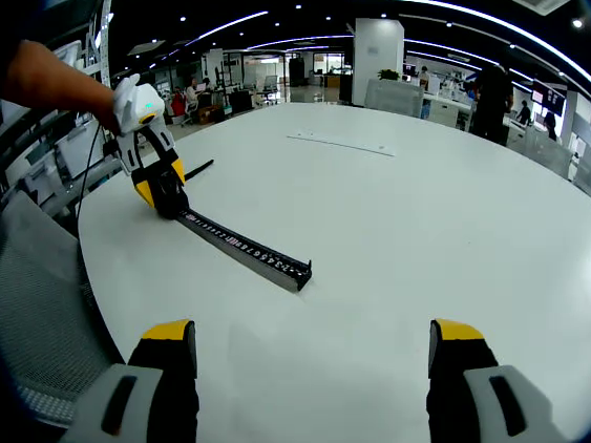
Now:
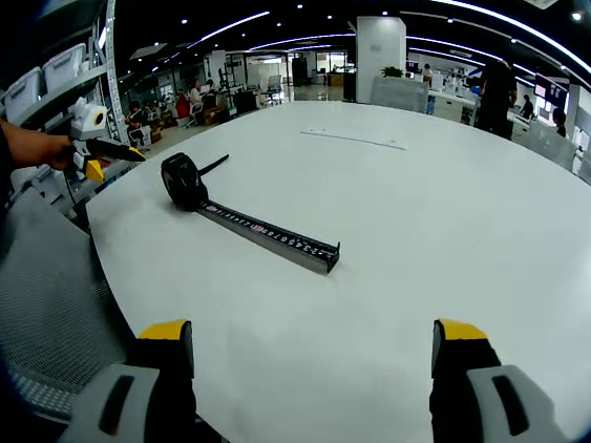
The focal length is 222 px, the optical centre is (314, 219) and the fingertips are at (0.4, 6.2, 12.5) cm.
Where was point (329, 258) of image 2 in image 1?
[299, 276]
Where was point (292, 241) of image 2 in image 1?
[264, 256]
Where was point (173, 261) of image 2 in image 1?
[152, 271]
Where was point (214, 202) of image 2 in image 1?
[193, 210]
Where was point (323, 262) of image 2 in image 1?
[294, 280]
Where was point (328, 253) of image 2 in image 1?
[298, 271]
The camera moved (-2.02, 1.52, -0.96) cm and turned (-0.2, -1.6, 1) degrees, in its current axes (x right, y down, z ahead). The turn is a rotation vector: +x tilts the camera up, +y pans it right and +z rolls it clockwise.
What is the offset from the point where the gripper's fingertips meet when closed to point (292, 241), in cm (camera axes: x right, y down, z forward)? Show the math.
In image 1: (264, 256)
Lens distortion: small
Without the rotation = (264, 256) rotated by (0.2, 1.6, -1) degrees = (271, 256)
Disparity in x = 271 − 292 = -21 px
Pixels from centre = 271 − 314 = -43 px
Depth = (focal length × move right − pixels from centre × move ahead) ÷ disparity = (222 × (-2.02) − (-43) × (-0.96)) ÷ (-21) = (-448.44 − 41.28) ÷ (-21) = -489.72 ÷ (-21) = 23.3 cm
Right of the camera = (x − centre x) × depth ÷ focal length = (292 − 314) × 23.3 ÷ 222 = -2.3 cm
Down from the camera = (y − centre y) × depth ÷ focal length = (241 − 219) × 23.3 ÷ 222 = 2.3 cm
Offset = (right, down, depth) − fingertips = (-2.3, 2.3, 23.3) − (0.4, 6.2, 12.5) = (-2.7, -3.9, 10.8) cm
If I closed now, would that point be between the fingertips? no
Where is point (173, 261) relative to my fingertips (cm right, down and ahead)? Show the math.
In image 1: (152, 271)
Lens distortion: too large to triangulate
Estimated depth ≈ 23.2 cm
Right of the camera ≈ -17.4 cm
Down from the camera ≈ 5.2 cm
Offset = (right, down, depth) − fingertips = (-17.4, 5.2, 23.2) − (0.4, 6.2, 12.5) = (-17.8, -1.0, 10.7) cm
If I closed now, would that point be between the fingertips? no
